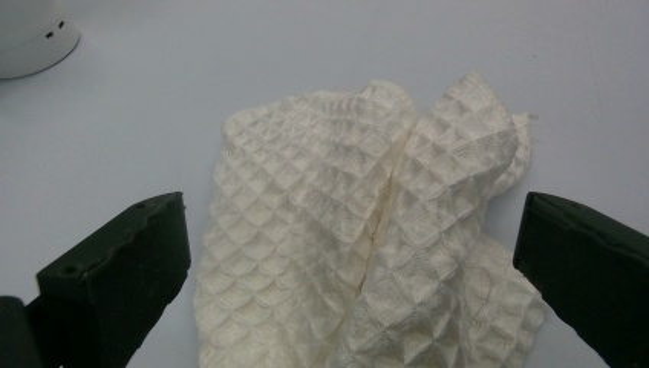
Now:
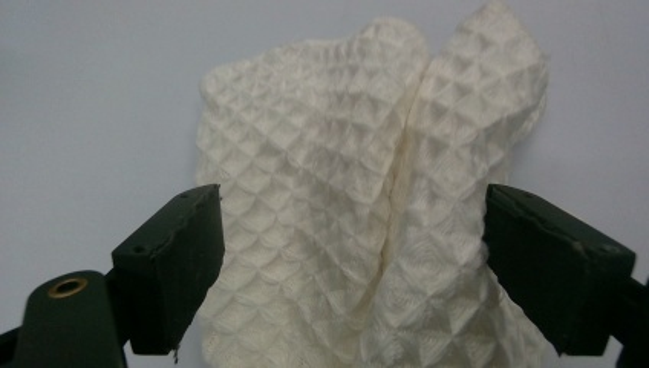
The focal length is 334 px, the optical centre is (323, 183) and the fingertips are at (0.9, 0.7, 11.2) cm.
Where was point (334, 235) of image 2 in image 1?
[320, 268]
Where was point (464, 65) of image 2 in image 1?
[444, 127]
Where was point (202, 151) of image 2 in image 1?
[217, 185]
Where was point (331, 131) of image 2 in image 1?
[326, 176]
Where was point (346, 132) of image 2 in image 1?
[337, 179]
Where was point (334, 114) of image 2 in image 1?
[330, 161]
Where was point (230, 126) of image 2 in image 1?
[243, 165]
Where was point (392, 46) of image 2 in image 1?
[383, 107]
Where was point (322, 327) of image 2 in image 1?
[303, 349]
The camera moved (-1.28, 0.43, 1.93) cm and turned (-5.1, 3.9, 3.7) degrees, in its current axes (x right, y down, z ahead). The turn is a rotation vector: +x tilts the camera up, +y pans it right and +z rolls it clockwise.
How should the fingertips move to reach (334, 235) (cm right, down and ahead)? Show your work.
Same point in image 1: (320, 268)
Lens distortion: small
Without the rotation = (320, 268) rotated by (5.1, -3.9, -3.7) degrees = (302, 238)
Shift in x = 302 - 334 = -32 px
Pixels from centre = 302 - 323 = -21 px
Depth = (focal length · move right - pixels from centre · move ahead) / shift = (334 · (-1.28) - (-21) · 1.93) / (-32) = (-427.52 - (-40.53)) / (-32) = -386.99 / (-32) = 12.1 cm
Right of the camera = (x - centre x) · depth / focal length = (334 - 323) · 12.1 / 334 = 0.4 cm
Down from the camera = (y - centre y) · depth / focal length = (235 - 183) · 12.1 / 334 = 1.9 cm
Offset = (right, down, depth) - fingertips = (0.4, 1.9, 12.1) - (0.9, 0.7, 11.2) = (-0.5, 1.2, 0.9) cm
Between the fingers? maybe
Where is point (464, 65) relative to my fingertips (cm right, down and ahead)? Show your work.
Same point in image 1: (444, 127)
Lens distortion: small
Without the rotation = (444, 127) rotated by (5.1, -3.9, -3.7) degrees = (416, 90)
Shift in x = 416 - 464 = -48 px
Pixels from centre = 416 - 323 = 93 px
Depth = (focal length · move right - pixels from centre · move ahead) / shift = (334 · (-1.28) - 93 · 1.93) / (-48) = (-427.52 - 179.49) / (-48) = -607.01 / (-48) = 12.6 cm
Right of the camera = (x - centre x) · depth / focal length = (464 - 323) · 12.6 / 334 = 5.3 cm
Down from the camera = (y - centre y) · depth / focal length = (65 - 183) · 12.6 / 334 = -4.5 cm
Offset = (right, down, depth) - fingertips = (5.3, -4.5, 12.6) - (0.9, 0.7, 11.2) = (4.4, -5.2, 1.4) cm
Between the fingers? no
